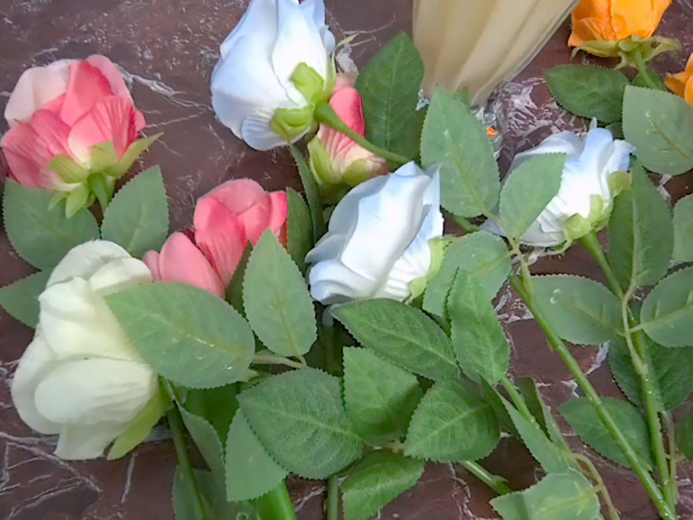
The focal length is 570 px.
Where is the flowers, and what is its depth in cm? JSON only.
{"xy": [378, 241], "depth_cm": 25.3}
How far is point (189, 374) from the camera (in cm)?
22.9
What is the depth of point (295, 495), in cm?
27.4
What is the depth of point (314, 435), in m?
0.244
